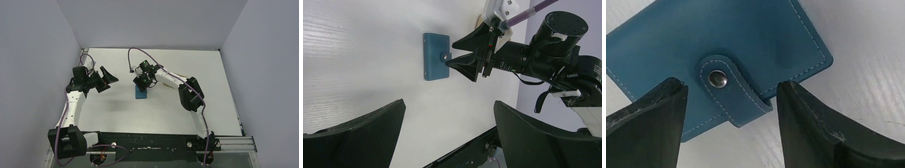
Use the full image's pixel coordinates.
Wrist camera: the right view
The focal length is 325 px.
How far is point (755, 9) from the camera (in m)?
0.154
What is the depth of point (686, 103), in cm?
15.8
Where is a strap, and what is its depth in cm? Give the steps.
Location: (740, 94)
Opposite edges: (702, 60), (755, 118)
Apparent size = √((755 - 702)² + (118 - 60)²) = 79 px
Actual size ≈ 4.3 cm
Depth = focal length × actual size / apparent size = 325 × 4.3 / 79 = 17.7 cm
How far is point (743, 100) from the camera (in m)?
0.168
